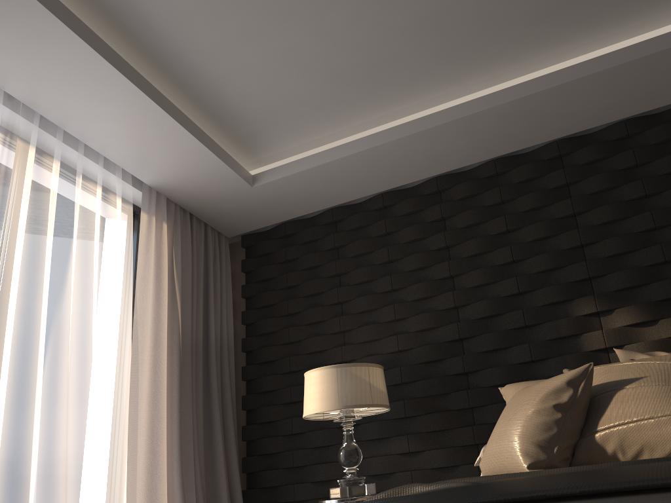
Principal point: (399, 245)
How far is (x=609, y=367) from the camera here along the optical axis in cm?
226

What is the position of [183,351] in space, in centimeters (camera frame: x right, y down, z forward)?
(-133, 65, 356)

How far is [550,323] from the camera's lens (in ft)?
10.6

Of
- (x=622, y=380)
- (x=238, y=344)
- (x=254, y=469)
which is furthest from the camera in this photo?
(x=238, y=344)

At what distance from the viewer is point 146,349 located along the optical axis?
3.27m

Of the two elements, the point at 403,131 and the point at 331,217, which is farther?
the point at 331,217

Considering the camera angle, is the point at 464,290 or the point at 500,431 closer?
the point at 500,431

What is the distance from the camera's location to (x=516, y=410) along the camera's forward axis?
2177 millimetres

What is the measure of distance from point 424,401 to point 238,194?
1.79 meters

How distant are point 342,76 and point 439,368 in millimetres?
1769

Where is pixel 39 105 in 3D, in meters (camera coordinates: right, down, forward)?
(-1.72, -0.68, 2.77)

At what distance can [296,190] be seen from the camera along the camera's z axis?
383 cm

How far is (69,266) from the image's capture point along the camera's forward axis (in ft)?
9.33

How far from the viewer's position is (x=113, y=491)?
2.88 m

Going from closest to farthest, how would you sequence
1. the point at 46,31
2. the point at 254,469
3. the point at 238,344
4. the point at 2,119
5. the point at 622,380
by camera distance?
the point at 622,380 < the point at 46,31 < the point at 2,119 < the point at 254,469 < the point at 238,344

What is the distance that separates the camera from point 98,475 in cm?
284

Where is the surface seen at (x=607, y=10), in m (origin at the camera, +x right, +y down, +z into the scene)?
(1.02, -1.15, 2.82)

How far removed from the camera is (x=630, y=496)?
116cm

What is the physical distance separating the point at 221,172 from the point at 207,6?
3.84 feet

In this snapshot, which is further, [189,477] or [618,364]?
[189,477]

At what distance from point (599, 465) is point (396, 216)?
2409 mm

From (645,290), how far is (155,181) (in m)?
2.92

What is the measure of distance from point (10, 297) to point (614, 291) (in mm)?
2924
